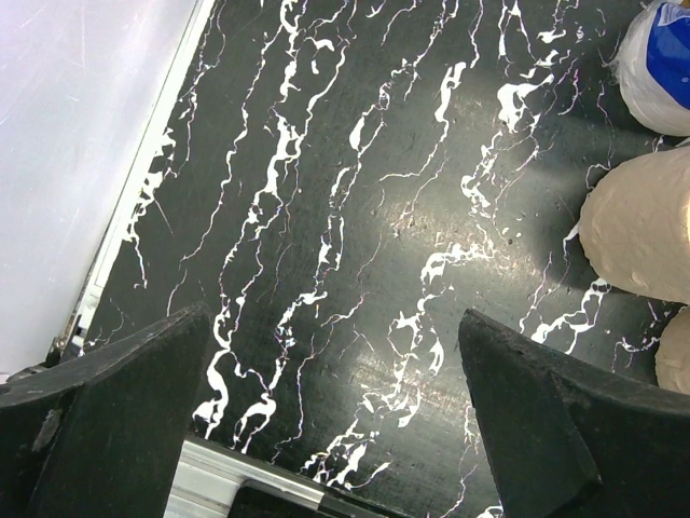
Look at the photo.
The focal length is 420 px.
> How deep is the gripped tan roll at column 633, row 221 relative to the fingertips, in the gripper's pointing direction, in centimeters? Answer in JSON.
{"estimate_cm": 12.4}
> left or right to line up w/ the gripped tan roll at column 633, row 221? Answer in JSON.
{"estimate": "right"}
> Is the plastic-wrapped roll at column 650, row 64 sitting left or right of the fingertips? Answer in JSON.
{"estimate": "right"}
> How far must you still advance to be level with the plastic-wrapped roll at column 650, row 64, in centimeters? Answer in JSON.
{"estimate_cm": 21.1}
